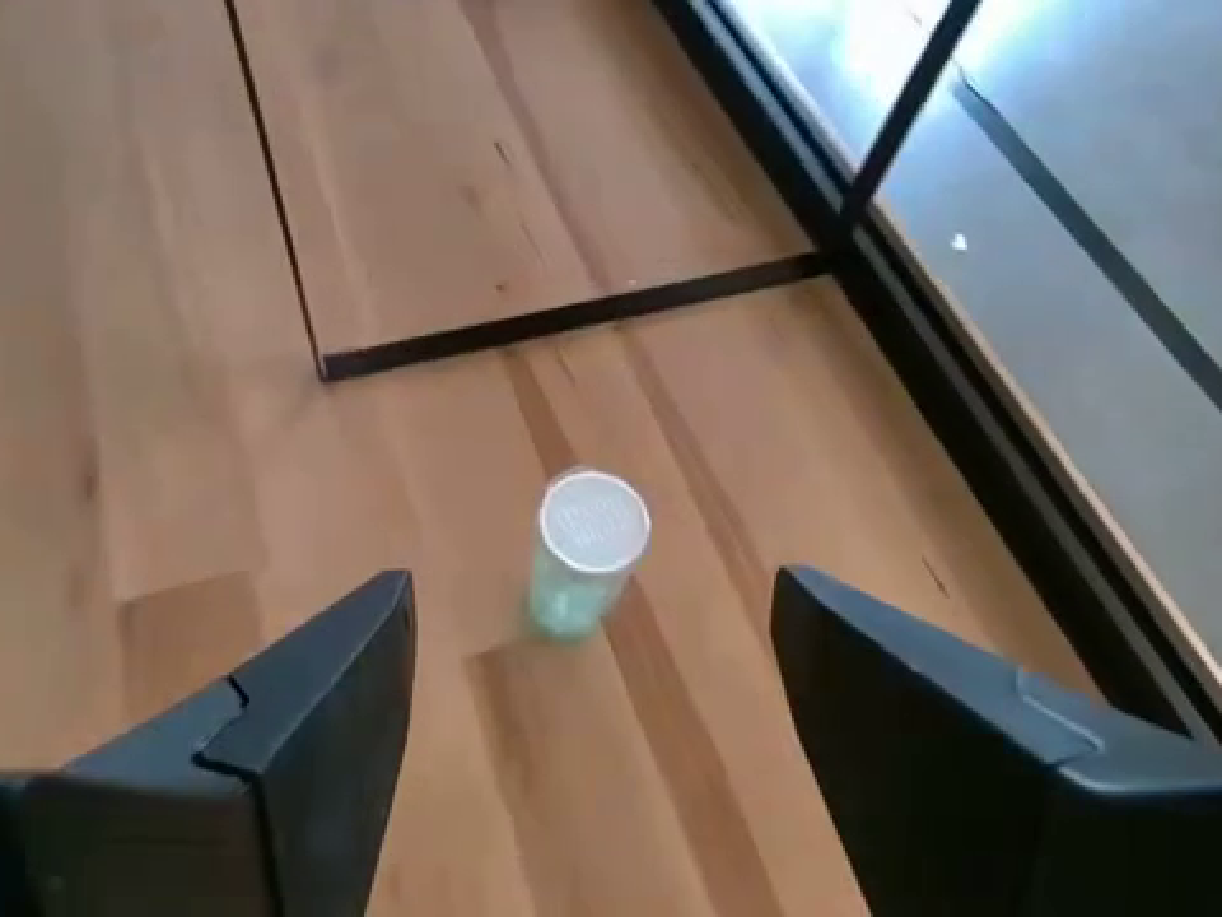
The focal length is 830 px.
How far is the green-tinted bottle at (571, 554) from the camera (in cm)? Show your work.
Actual size ≈ 2.3 cm
Edges: (536, 550), (635, 562)
Size in the image = √((635 − 536)² + (562 − 550)²) = 100 px
Distance = focal length × actual size ÷ size in the image = 830 × 2.3 ÷ 100 = 19.1 cm
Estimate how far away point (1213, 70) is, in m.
1.957
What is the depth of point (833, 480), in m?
0.280
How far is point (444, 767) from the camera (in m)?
0.223
